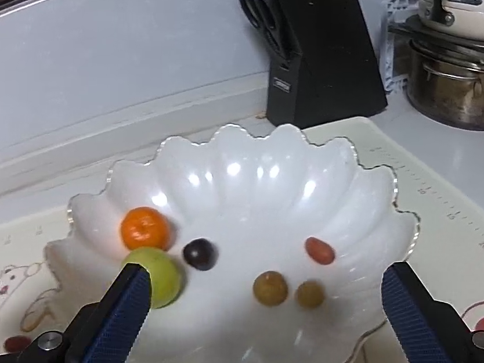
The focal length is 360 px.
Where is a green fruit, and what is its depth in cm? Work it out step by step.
Location: (155, 261)
Edge pixels: (137, 248), (174, 300)
Size in pixels = √((174 − 137)² + (300 − 248)²) = 64 px
True size ≈ 4.8 cm
Depth = focal length × true size / size in pixels = 360 × 4.8 / 64 = 27.0 cm
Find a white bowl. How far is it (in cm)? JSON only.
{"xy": [213, 350], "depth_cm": 23.7}
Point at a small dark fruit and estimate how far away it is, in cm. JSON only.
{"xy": [201, 253], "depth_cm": 29.1}
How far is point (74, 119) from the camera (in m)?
0.463
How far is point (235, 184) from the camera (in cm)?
37.1
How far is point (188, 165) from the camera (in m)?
0.370
